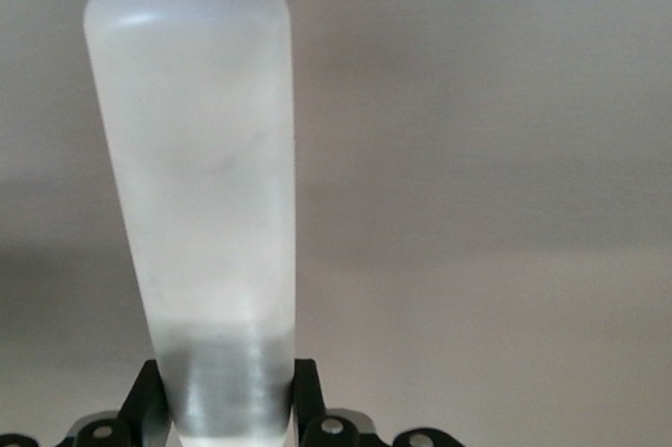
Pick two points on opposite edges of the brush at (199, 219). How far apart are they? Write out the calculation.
Physical size ≈ 4.2 cm
Edges: (127, 233), (294, 201)
Size in the image = sqrt((294 - 127)^2 + (233 - 201)^2) = 170 px
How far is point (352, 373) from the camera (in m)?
0.287
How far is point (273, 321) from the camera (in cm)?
13.3
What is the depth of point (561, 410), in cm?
27.7
